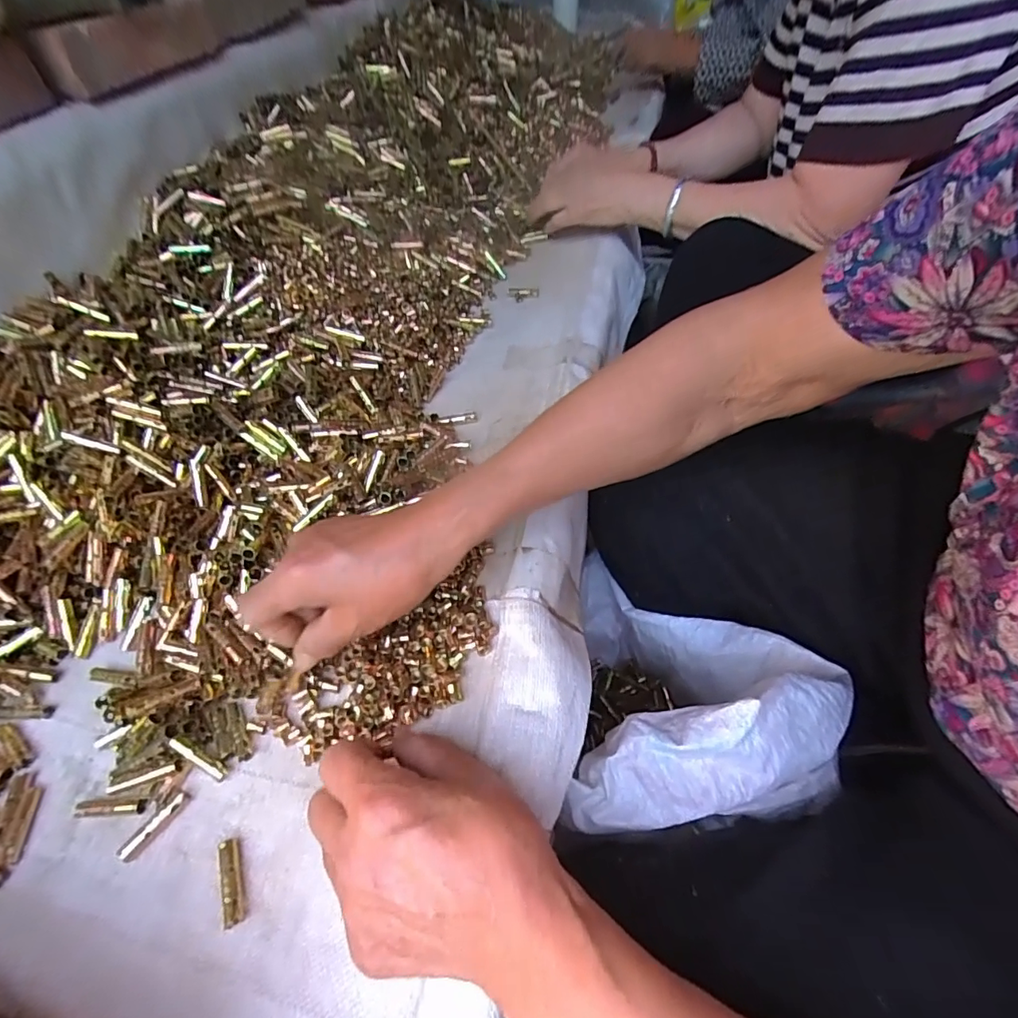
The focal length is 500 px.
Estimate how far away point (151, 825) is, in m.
0.28
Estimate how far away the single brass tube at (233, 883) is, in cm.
26.4
